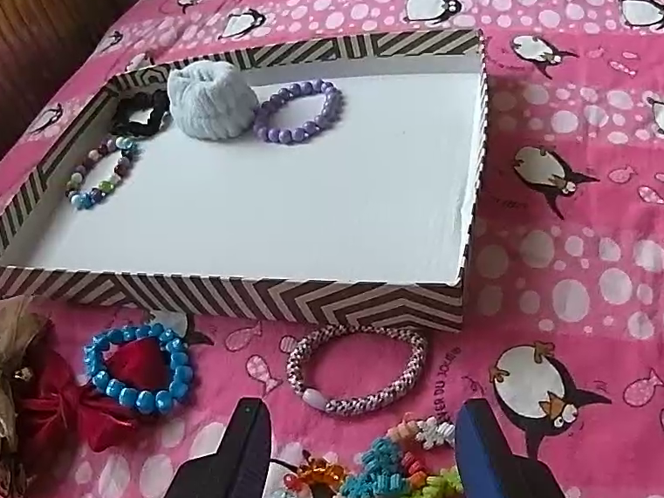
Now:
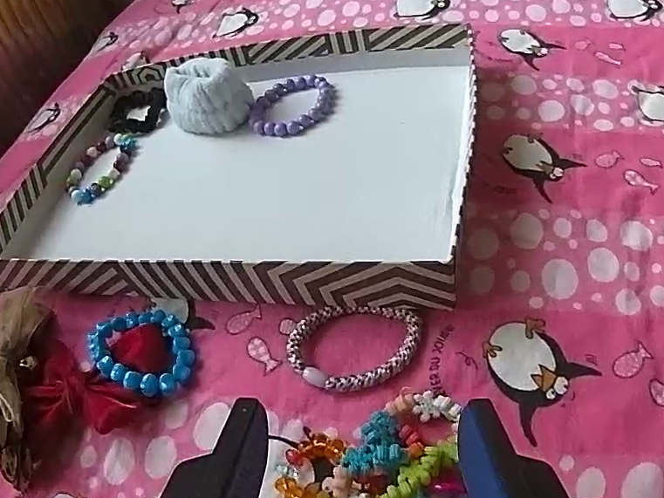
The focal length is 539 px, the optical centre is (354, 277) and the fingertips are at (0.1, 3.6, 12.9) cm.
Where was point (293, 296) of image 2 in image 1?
[295, 314]
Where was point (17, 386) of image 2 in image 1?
[12, 399]
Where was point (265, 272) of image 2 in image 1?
[266, 289]
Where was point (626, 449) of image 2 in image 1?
[635, 481]
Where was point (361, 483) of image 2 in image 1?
out of view
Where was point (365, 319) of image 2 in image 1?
[368, 339]
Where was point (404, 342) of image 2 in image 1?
[408, 365]
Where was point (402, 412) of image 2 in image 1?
[405, 438]
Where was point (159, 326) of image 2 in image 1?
[157, 340]
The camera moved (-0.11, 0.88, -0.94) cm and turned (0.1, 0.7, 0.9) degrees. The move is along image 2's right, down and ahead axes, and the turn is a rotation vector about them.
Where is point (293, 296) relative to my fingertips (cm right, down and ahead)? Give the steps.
In image 1: (295, 314)
Lens distortion: small
With the camera's turn undone = (295, 314) rotated by (-0.1, -0.7, -0.9) degrees = (289, 316)
Disparity in y = 316 - 296 = 20 px
Pixels from centre = 316 - 277 = 39 px
Depth = (focal length * move down - pixels from centre * move ahead) / disparity = (539 * 0.88 - 39 * (-0.94)) / 20 = (474.32 - (-36.66)) / 20 = 510.98 / 20 = 25.5 cm
Right of the camera = (x - centre x) * depth / focal length = (293 - 354) * 25.5 / 539 = -2.9 cm
Down from the camera = (y - centre y) * depth / focal length = (296 - 277) * 25.5 / 539 = 0.9 cm
From the fingertips = (right, down, depth) - fingertips = (-2.9, 0.9, 25.5) - (0.1, 3.6, 12.9) = (-3.0, -2.7, 12.6) cm
If I closed now, would that point be between the fingertips? no
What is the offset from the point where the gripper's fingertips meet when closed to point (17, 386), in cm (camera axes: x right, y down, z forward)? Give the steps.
In image 1: (12, 399)
Lens distortion: too large to triangulate
Estimated depth: about 24.7 cm
Right of the camera: about -18.2 cm
Down from the camera: about 5.9 cm
From the fingertips = (right, down, depth) - fingertips = (-18.2, 5.9, 24.7) - (0.1, 3.6, 12.9) = (-18.3, 2.3, 11.8) cm
If I closed now, would that point be between the fingertips? no
